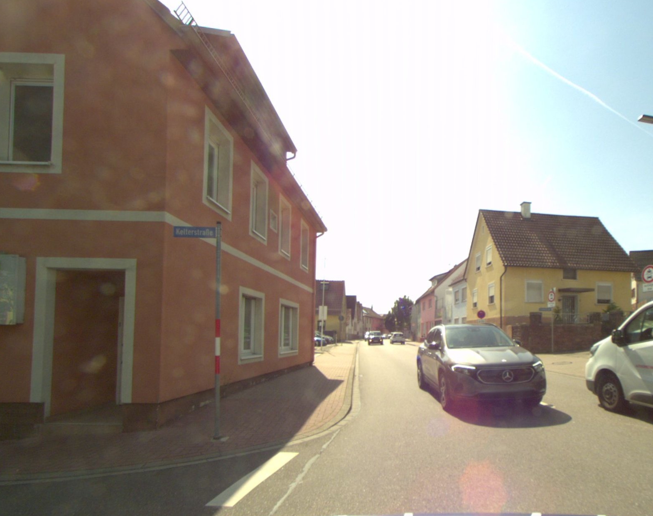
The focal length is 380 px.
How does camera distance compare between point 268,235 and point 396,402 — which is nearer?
point 396,402

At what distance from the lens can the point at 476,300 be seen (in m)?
27.7

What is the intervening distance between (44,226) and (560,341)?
19.5 meters

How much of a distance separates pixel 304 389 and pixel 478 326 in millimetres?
20464

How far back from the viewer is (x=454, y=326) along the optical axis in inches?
1358

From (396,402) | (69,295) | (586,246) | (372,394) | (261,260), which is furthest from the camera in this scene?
(586,246)

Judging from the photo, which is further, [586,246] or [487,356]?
[586,246]

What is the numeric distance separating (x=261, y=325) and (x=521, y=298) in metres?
18.0

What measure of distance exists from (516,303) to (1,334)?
862 inches

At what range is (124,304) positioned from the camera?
5604mm

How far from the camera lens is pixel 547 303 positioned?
20.9 metres

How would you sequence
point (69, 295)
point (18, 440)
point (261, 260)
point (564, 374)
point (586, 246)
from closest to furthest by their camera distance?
point (18, 440), point (69, 295), point (261, 260), point (564, 374), point (586, 246)

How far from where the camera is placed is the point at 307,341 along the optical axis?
47.3ft

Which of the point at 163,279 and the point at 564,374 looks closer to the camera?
the point at 163,279

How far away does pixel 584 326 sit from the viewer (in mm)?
17277

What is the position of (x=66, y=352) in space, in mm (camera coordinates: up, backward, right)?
(-1551, -6820, -3944)

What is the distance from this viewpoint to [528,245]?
76.6ft

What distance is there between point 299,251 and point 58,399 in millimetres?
8781

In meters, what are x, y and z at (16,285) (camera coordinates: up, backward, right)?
(-0.47, -6.25, -4.09)

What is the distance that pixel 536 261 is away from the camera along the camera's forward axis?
21.3 metres

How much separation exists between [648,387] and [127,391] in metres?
7.26

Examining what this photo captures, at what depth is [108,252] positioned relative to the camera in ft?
18.9

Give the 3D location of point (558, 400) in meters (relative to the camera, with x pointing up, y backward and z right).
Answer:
(-3.13, -7.24, 5.21)
